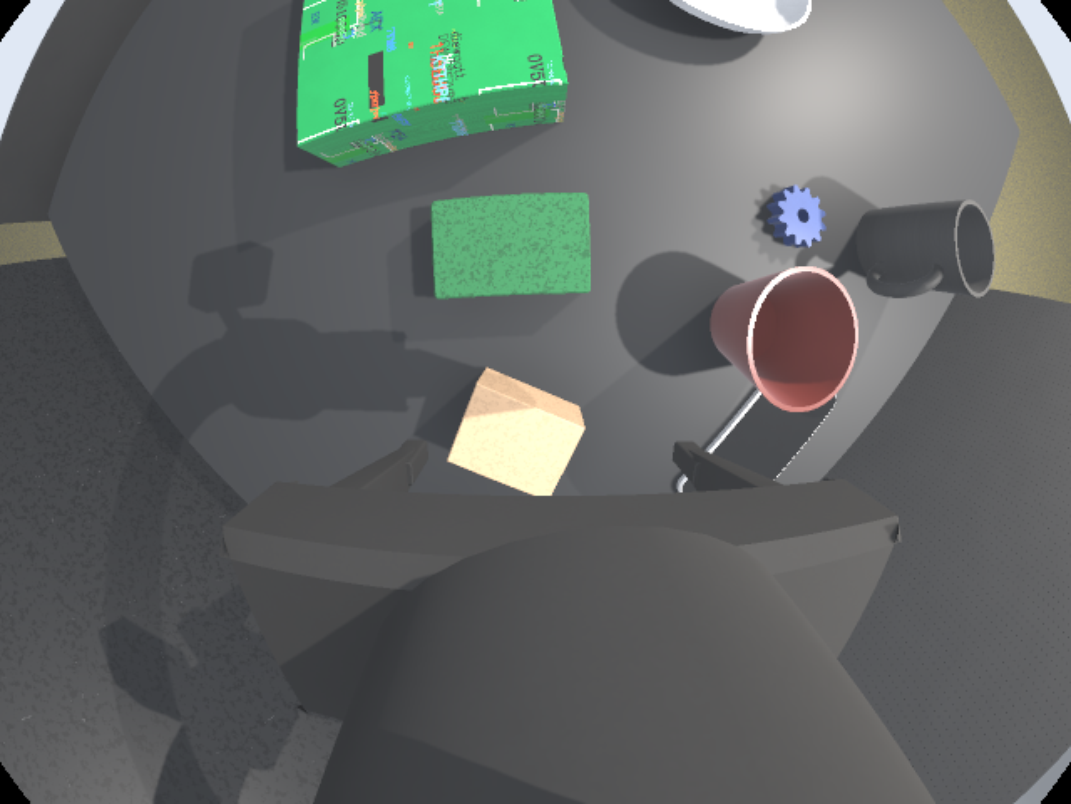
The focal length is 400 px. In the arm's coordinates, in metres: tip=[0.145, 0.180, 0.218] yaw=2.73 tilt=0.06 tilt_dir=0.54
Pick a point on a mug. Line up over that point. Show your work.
Mug: at (927, 248)
Where the gripper would land: (549, 381)
Error right in the image: about 0.254 m
Error up in the image: about 0.121 m
Image right, in the arm's axes = (cos(yaw), sin(yaw)) = (cos(2.73), sin(2.73)) = (-0.916, 0.400)
Image up, in the arm's axes = (-sin(yaw), cos(yaw)) = (-0.400, -0.916)
Move = error right * image right + error up * image up = 0.254 * (-0.916, 0.400) + 0.121 * (-0.400, -0.916) = (-0.281, -0.009) m
Target = tip + move = (0.145, 0.180) + (-0.281, -0.009) = (-0.136, 0.171) m
Length of the move = sqrt((-0.281)^2 + (-0.009)^2) = 0.281 m
Lined up before the move (within 0.02 m)? 0.281 >= 0.02, so no
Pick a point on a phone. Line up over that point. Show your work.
Phone: at (763, 438)
Where the gripper would land: (549, 381)
Error right in the image: about 0.170 m
Error up in the image: about -0.039 m
Image right, in the arm's axes = (cos(yaw), sin(yaw)) = (cos(2.73), sin(2.73)) = (-0.916, 0.400)
Image up, in the arm's axes = (-sin(yaw), cos(yaw)) = (-0.400, -0.916)
Move = error right * image right + error up * image up = 0.170 * (-0.916, 0.400) + (-0.039) * (-0.400, -0.916) = (-0.140, 0.104) m
Target = tip + move = (0.145, 0.180) + (-0.140, 0.104) = (0.005, 0.284) m
Length of the move = sqrt((-0.140)^2 + 0.104^2) = 0.174 m
Lined up before the move (within 0.02 m)? 0.174 >= 0.02, so no
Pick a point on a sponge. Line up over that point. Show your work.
Sponge: at (511, 245)
Where the gripper would land: (549, 381)
Error right in the image: about -0.024 m
Error up in the image: about 0.090 m
Image right, in the arm's axes = (cos(yaw), sin(yaw)) = (cos(2.73), sin(2.73)) = (-0.916, 0.400)
Image up, in the arm's axes = (-sin(yaw), cos(yaw)) = (-0.400, -0.916)
Move = error right * image right + error up * image up = -0.024 * (-0.916, 0.400) + 0.090 * (-0.400, -0.916) = (-0.014, -0.092) m
Target = tip + move = (0.145, 0.180) + (-0.014, -0.092) = (0.131, 0.088) m
Length of the move = sqrt((-0.014)^2 + (-0.092)^2) = 0.093 m
Lined up before the move (within 0.02 m)? 0.093 >= 0.02, so no
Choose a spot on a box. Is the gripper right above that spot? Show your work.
Box: at (516, 434)
Where the gripper would land: (549, 381)
Error right in the image: about -0.020 m
Error up in the image: about -0.022 m
Image right, in the arm's axes = (cos(yaw), sin(yaw)) = (cos(2.73), sin(2.73)) = (-0.916, 0.400)
Image up, in the arm's axes = (-sin(yaw), cos(yaw)) = (-0.400, -0.916)
Move = error right * image right + error up * image up = -0.020 * (-0.916, 0.400) + (-0.022) * (-0.400, -0.916) = (0.027, 0.012) m
Target = tip + move = (0.145, 0.180) + (0.027, 0.012) = (0.172, 0.192) m
Length of the move = sqrt(0.027^2 + 0.012^2) = 0.030 m
Lined up (within 0.02 m)? 0.030 >= 0.02, so no
